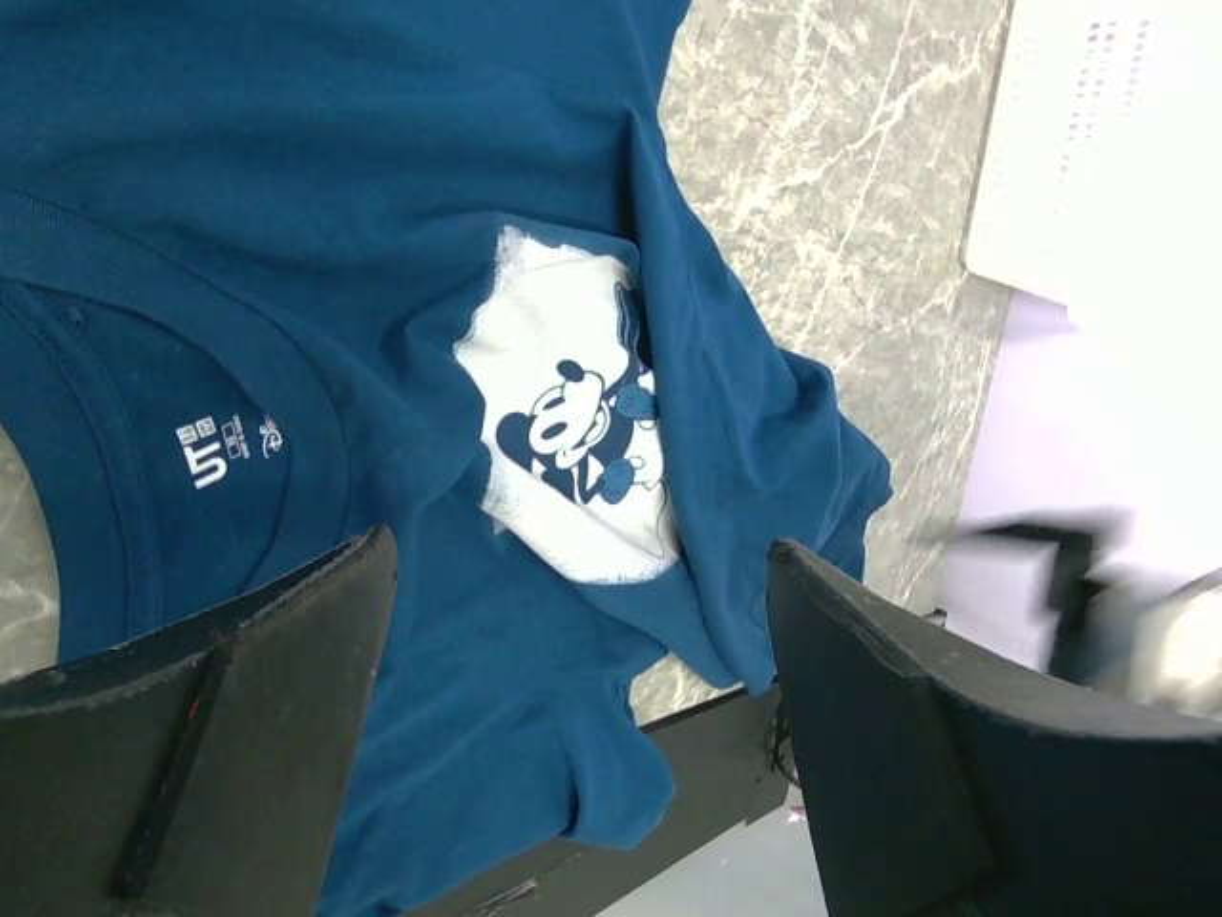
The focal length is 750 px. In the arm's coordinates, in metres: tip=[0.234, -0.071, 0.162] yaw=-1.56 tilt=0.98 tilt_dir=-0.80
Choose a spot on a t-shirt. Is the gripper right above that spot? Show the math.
T-shirt: pixel (354, 266)
Where the gripper would land: (261, 430)
Error right in the picture ≈ 0.034 m
Error up in the picture ≈ 0.054 m
Picture right, in the arm's axes = (cos(yaw), sin(yaw)) = (cos(-1.56), sin(-1.56)) = (0.011, -1.000)
Picture up, in the arm's axes = (-sin(yaw), cos(yaw)) = (1.000, 0.011)
Move = error right × picture right + error up × picture up = 0.034 × (0.011, -1.000) + 0.054 × (1.000, 0.011) = (0.054, -0.033) m
Goal = tip + move = (0.234, -0.071) + (0.054, -0.033) = (0.288, -0.104) m
Length of the move = √(0.054² + (-0.033)²) = 0.063 m
Lined up (within 0.02 m)? 0.063 ≥ 0.02, so no
